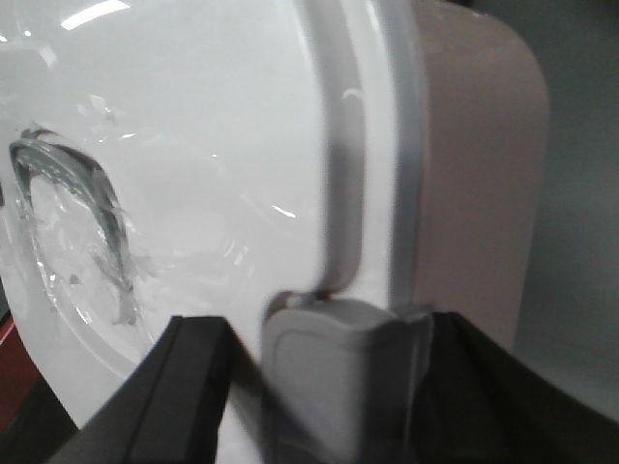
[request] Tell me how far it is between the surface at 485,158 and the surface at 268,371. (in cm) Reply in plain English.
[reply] The surface at 485,158 and the surface at 268,371 sit about 6.5cm from each other.
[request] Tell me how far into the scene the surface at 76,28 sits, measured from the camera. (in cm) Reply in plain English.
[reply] The surface at 76,28 is at a depth of 12.7cm.
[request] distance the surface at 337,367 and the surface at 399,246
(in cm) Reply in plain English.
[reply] Between the surface at 337,367 and the surface at 399,246, the distance is 2.5cm.
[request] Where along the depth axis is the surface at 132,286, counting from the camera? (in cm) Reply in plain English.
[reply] From the lens, the surface at 132,286 is about 15.8cm away.
